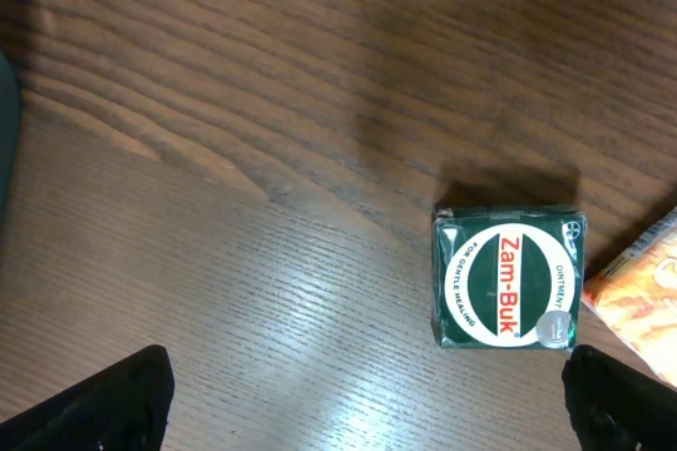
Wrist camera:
- Report fingertip-to-green Zam-Buk box at [507, 249] range.
- About 4.0 inches
